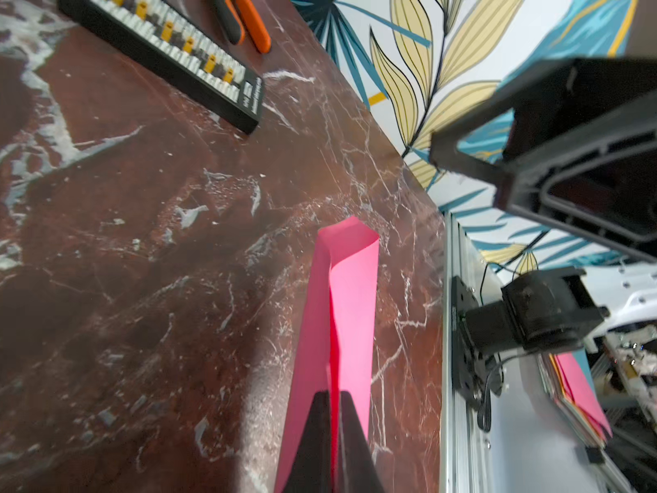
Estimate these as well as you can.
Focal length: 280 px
the point at (397, 366) distance from viewpoint: 28.0 cm
nearer to lens (the point at (216, 70) / the point at (182, 202)): the point at (182, 202)
distance to the point at (273, 297) minus distance to the point at (553, 214): 10.2 cm
sensor-to-point at (503, 260) distance: 67.6 cm
depth of the point at (206, 256): 18.7 cm
